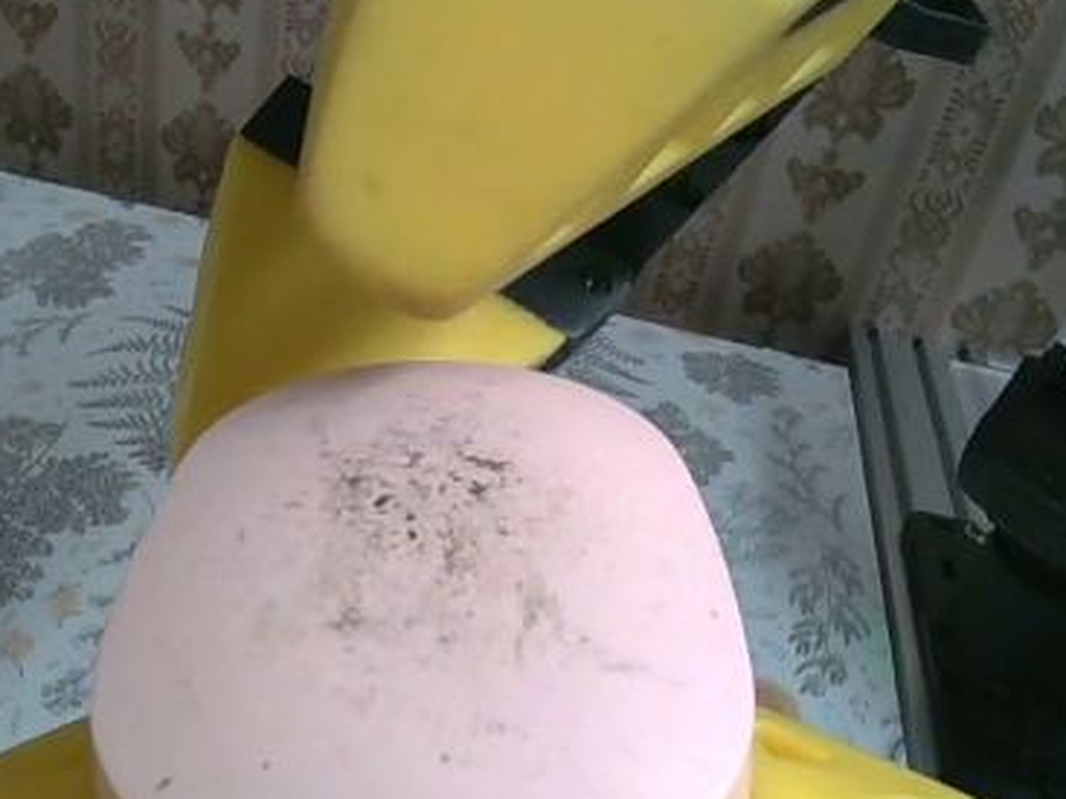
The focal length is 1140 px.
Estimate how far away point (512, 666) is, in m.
0.061
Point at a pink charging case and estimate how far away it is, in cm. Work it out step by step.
Position in the image: (425, 672)
Opposite edges: (94, 707), (750, 702)
Apparent span = √((750 - 94)² + (707 - 702)²) = 656 px
Physical span ≈ 3.7 cm
Depth = focal length · physical span / apparent span = 1140 · 3.7 / 656 = 6.4 cm
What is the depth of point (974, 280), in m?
0.727
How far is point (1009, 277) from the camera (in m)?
0.720
